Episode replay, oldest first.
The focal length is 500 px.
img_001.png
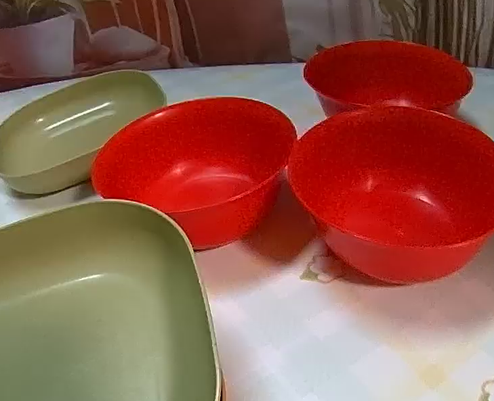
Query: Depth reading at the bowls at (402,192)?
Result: Its depth is about 293 mm.
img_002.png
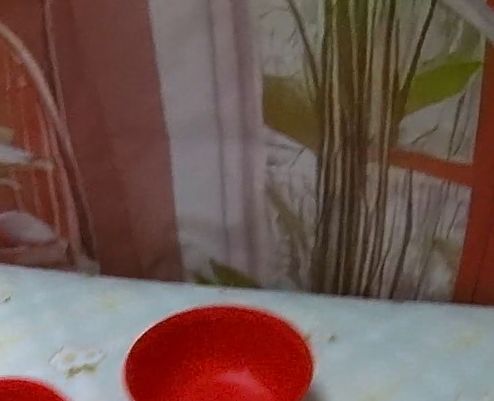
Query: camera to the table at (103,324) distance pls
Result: The table at (103,324) sits about 417 mm away.
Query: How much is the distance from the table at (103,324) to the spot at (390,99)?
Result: Approximately 313 mm.
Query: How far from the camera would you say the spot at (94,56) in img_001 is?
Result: That's 628 mm.
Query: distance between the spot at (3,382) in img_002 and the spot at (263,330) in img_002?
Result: Best guess: 178 mm.
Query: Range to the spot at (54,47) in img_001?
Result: 626 mm, roughly.
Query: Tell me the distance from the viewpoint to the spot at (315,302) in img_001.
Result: Maybe 250 mm.
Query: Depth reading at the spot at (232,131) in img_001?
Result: 325 mm.
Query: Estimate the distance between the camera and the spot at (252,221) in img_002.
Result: Roughly 503 mm from the viewpoint.
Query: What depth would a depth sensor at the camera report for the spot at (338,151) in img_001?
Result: I'd estimate 286 mm.
